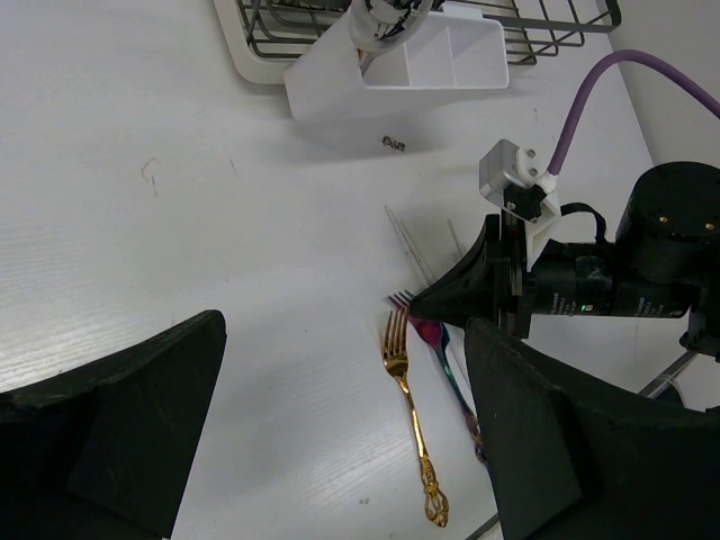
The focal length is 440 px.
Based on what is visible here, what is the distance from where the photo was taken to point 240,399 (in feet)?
1.08

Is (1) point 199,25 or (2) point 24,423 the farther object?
(1) point 199,25

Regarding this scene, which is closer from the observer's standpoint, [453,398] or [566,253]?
[566,253]

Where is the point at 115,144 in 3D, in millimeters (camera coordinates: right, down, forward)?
(-179, -94, 319)

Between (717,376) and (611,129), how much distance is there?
43.7cm

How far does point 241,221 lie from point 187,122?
0.09m

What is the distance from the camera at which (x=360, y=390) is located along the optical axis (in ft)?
1.26

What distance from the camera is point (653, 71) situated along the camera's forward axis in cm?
73.7

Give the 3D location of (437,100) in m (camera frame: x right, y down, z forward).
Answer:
(0.063, -0.142, 0.361)

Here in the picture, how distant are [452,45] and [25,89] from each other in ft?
1.01

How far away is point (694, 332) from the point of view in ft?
0.98

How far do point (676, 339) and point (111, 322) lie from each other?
76.8 centimetres

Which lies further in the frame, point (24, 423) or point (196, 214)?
point (196, 214)

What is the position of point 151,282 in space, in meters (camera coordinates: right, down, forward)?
(-0.149, 0.006, 0.314)

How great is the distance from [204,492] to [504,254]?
0.27 metres

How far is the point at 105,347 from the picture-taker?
0.29 metres

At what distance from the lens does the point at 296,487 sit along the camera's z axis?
0.34m

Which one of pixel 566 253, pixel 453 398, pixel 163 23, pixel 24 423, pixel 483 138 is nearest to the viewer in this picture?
pixel 24 423

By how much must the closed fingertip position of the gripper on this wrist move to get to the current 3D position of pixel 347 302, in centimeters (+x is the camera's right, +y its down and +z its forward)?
(-0.5, 0.8, 24.4)

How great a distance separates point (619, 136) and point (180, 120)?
0.68 meters

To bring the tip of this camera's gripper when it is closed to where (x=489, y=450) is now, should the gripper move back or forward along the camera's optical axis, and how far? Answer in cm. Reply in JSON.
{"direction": "back", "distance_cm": 3.0}

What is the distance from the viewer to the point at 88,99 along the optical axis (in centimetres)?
31.6

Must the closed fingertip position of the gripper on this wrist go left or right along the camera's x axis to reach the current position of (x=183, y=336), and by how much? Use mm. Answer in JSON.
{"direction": "left", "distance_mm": 40}

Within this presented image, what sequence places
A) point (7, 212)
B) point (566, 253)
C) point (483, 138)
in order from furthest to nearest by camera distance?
point (483, 138)
point (566, 253)
point (7, 212)

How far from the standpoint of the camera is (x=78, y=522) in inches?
3.03

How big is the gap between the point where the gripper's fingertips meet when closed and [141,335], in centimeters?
21.4

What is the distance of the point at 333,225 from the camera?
402 millimetres
